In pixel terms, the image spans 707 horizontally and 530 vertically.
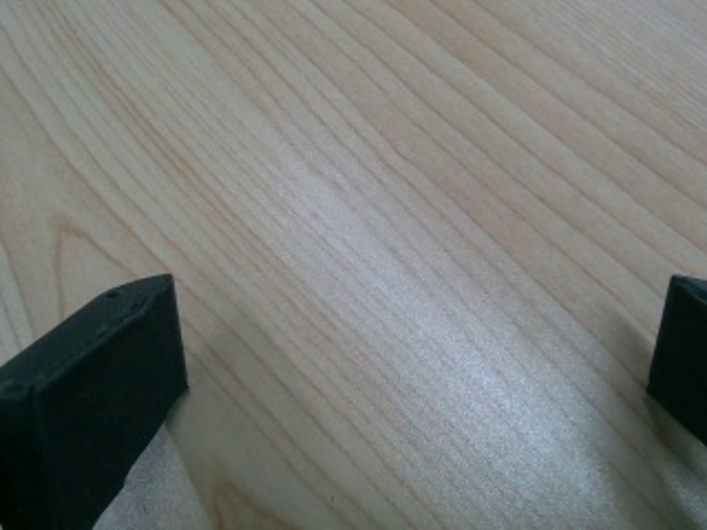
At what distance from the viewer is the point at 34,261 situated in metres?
0.111

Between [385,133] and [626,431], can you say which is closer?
[626,431]

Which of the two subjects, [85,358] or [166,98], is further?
[166,98]

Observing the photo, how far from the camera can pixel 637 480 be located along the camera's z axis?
86mm

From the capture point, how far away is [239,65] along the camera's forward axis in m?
0.136

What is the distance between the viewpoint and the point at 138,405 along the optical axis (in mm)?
73

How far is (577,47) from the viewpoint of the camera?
136mm

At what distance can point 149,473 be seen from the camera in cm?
9.0

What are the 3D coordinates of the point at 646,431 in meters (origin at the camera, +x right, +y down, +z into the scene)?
(0.056, 0.032, 0.090)

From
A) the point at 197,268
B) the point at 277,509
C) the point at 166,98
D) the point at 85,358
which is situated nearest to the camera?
the point at 85,358

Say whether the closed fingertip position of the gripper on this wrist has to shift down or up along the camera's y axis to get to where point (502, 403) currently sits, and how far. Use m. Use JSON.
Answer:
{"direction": "down", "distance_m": 0.019}

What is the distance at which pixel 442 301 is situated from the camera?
0.103 meters

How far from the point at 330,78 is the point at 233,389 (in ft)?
0.285

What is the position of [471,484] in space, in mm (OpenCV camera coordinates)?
(22, 40, 87)

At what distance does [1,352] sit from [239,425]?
0.053 metres

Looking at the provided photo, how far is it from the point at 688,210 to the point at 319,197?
8.8 cm

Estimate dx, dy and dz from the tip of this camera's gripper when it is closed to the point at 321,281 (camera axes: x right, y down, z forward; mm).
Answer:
(-20, -5, -6)

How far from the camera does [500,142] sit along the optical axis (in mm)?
122

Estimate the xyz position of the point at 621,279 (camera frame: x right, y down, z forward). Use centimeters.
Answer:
(6.0, 0.3, 10.4)

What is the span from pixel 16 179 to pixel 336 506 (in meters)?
0.109

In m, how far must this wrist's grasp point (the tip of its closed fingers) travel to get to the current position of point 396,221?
0.019

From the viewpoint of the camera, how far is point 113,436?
68mm

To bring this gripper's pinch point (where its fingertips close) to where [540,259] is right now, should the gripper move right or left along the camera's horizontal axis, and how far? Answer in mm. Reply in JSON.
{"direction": "right", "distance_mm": 29}

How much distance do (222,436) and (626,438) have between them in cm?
7.7

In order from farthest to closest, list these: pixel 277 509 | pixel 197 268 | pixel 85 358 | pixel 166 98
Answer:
pixel 166 98 > pixel 197 268 > pixel 277 509 > pixel 85 358

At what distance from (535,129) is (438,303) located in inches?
2.22
